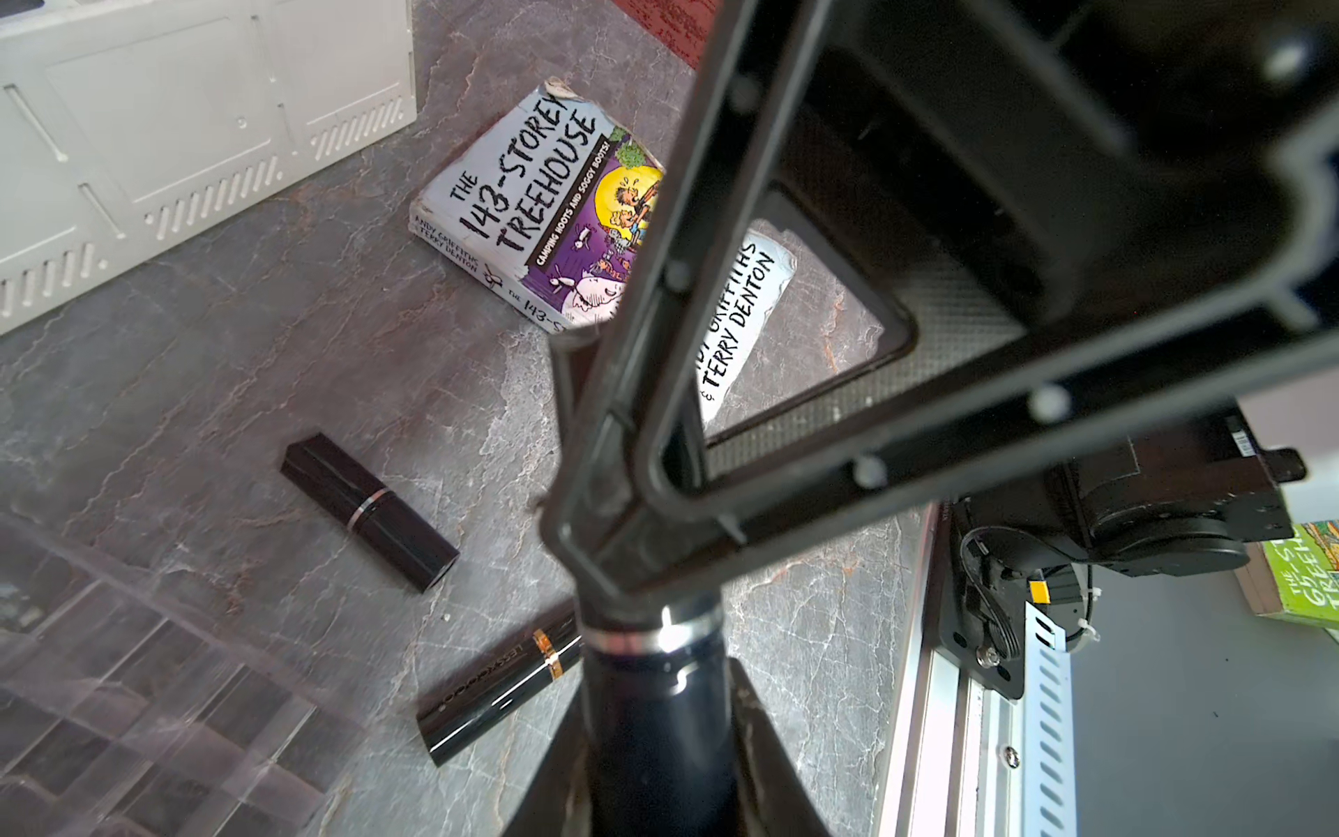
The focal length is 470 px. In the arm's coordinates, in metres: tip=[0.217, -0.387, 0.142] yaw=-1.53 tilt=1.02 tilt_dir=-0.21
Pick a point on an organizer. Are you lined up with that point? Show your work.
Organizer: pixel (145, 689)
Where the gripper would land if lowered straight down: (554, 687)
Error right in the picture ≈ -0.135 m
Error up in the picture ≈ 0.000 m
Picture right, in the arm's axes = (cos(yaw), sin(yaw)) = (cos(-1.53), sin(-1.53)) = (0.041, -0.999)
Picture up, in the arm's axes = (-sin(yaw), cos(yaw)) = (0.999, 0.041)
Move = error right · picture right + error up · picture up = -0.135 · (0.041, -0.999) + 0.000 · (0.999, 0.041) = (-0.006, 0.135) m
Goal = tip + move = (0.217, -0.387) + (-0.006, 0.135) = (0.211, -0.252) m
Distance to move = √((-0.006)² + 0.135²) = 0.135 m
Lined up (within 0.02 m)? 0.135 ≥ 0.02, so no
